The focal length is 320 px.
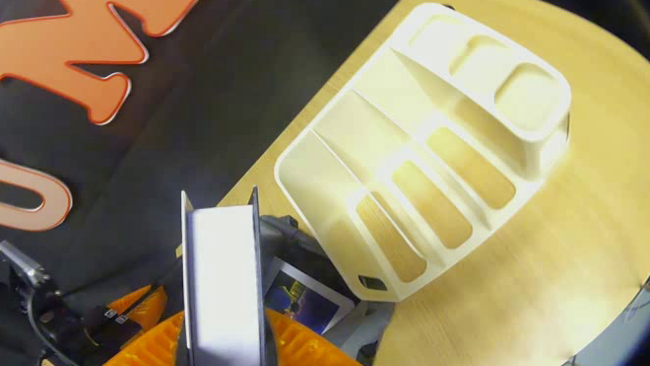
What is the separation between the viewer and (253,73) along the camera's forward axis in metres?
0.605

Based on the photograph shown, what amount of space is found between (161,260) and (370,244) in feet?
2.094

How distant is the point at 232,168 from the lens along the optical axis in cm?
74.2

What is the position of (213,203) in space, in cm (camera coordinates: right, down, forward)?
(-29.0, 6.2, 78.0)

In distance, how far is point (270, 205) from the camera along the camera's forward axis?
695 mm

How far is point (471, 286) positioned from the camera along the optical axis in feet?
1.237

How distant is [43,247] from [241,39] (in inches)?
28.83

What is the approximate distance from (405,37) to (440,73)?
0.081 metres

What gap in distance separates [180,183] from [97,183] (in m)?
0.199

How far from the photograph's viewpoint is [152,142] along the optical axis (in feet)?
1.889

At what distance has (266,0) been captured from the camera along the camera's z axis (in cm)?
50.6

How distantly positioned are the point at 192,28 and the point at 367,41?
418 mm

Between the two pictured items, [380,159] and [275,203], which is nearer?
[380,159]

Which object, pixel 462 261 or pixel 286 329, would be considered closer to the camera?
pixel 286 329

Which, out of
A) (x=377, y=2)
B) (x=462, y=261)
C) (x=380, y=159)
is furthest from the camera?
(x=377, y=2)

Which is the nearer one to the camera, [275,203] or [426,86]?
[426,86]

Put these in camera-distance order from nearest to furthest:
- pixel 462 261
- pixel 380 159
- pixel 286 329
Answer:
pixel 286 329
pixel 462 261
pixel 380 159

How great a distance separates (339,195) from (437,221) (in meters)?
0.171

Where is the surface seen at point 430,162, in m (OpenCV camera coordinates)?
(0.175, -0.036, 0.491)

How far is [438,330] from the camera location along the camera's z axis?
37.5 centimetres

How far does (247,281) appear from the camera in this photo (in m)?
0.118

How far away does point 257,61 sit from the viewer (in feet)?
1.940

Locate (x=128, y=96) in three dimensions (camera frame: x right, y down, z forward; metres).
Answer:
(-0.355, -0.191, 0.482)
